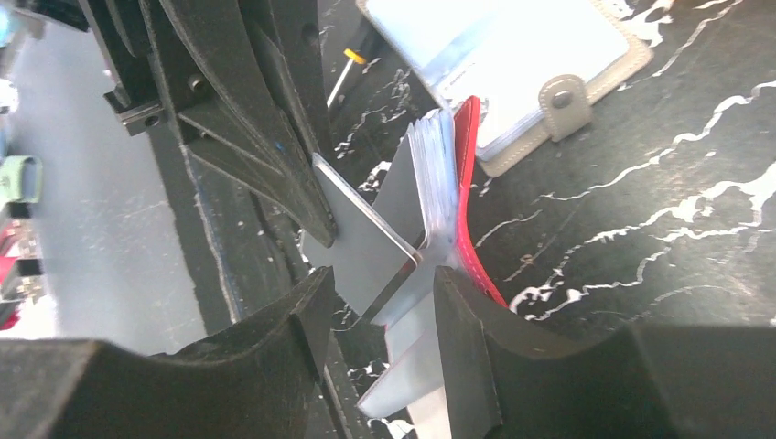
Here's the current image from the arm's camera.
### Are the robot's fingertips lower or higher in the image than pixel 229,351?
Higher

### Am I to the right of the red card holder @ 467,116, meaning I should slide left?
No

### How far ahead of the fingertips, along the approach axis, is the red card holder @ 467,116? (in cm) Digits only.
6.5

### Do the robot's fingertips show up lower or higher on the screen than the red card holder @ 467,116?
Lower

